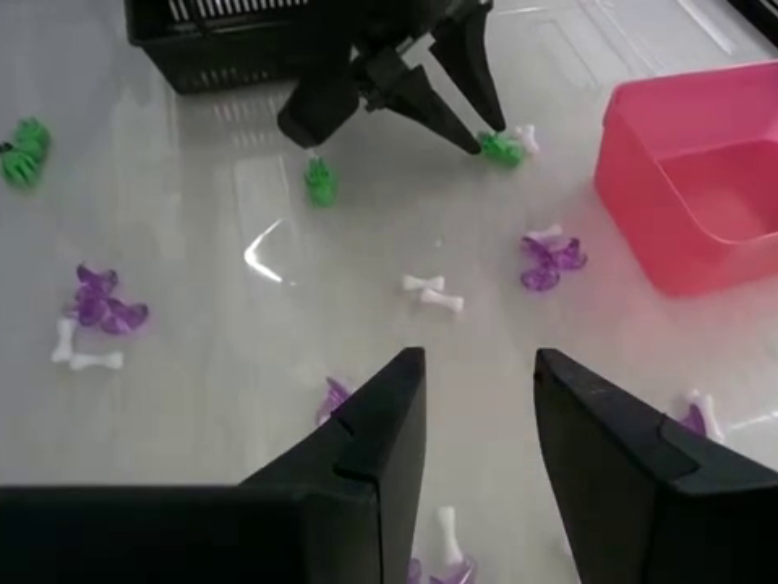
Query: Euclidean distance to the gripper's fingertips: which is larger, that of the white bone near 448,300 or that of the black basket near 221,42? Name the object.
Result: the black basket
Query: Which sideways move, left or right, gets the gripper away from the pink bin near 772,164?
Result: left
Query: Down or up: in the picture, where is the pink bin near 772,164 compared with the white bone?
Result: up
